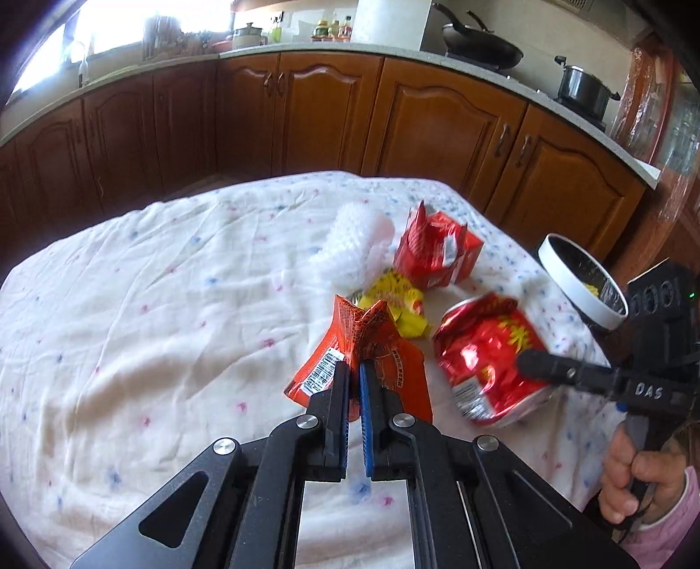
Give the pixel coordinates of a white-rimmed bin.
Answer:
[582,280]

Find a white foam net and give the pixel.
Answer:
(354, 245)

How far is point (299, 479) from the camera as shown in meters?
0.06

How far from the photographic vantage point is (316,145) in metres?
0.92

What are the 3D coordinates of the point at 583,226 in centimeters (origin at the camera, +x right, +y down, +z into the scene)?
(69.3, -20.4, 58.5)

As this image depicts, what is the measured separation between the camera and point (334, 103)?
78.4cm

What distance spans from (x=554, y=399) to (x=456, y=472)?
244mm

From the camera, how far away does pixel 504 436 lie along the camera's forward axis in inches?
7.35

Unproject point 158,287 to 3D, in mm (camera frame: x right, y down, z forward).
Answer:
(-202, -7, 232)

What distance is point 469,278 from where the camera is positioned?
0.31 m

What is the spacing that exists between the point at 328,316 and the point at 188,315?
0.13m

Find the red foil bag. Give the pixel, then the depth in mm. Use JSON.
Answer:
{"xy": [485, 350], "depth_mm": 189}

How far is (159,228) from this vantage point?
29.5 cm

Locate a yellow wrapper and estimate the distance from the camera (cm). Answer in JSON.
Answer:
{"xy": [398, 302], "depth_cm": 21.2}

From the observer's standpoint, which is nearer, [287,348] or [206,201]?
[287,348]

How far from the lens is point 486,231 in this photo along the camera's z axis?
1.306 feet

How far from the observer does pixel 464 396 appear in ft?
0.63

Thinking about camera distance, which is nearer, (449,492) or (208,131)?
(449,492)

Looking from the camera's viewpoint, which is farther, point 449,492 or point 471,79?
point 471,79

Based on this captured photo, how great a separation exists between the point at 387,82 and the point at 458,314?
2.673 feet

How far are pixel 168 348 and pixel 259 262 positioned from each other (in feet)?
0.43

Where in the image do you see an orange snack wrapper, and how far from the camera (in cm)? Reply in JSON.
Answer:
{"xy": [372, 345], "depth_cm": 13.3}
